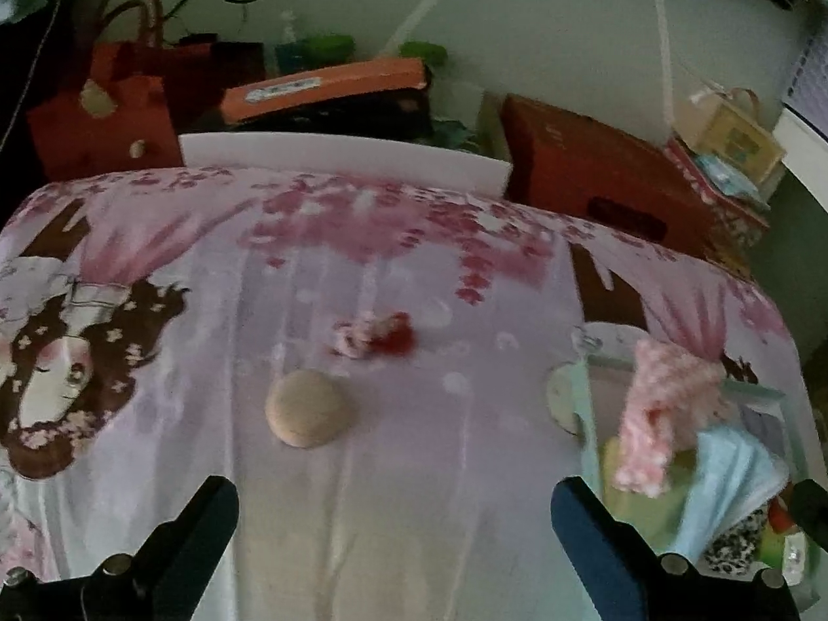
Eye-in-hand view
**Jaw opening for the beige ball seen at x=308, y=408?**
approximately 0.050 m

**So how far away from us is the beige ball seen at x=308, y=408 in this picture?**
approximately 0.241 m

